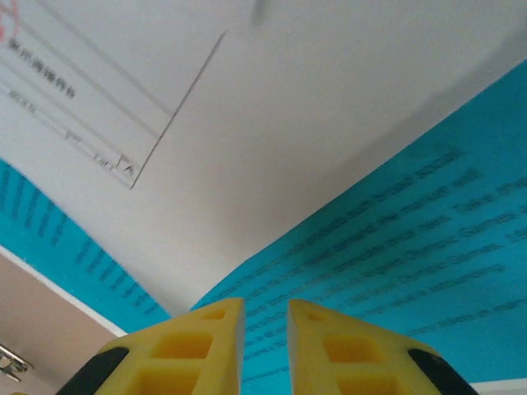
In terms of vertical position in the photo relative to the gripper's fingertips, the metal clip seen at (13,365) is further down.
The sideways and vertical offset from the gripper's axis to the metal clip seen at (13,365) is 8.9 inches left and 7.6 inches down.
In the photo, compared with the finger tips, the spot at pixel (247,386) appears lower.
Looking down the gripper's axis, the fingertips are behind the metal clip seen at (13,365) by 4.7 inches.
